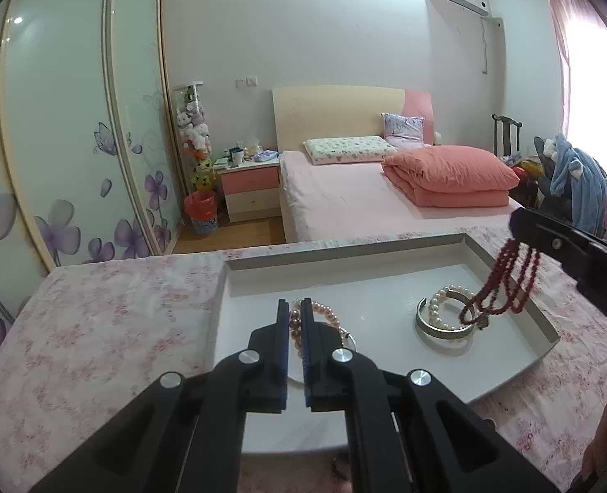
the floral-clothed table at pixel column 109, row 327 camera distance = 23 cm
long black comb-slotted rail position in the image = No long black comb-slotted rail visible
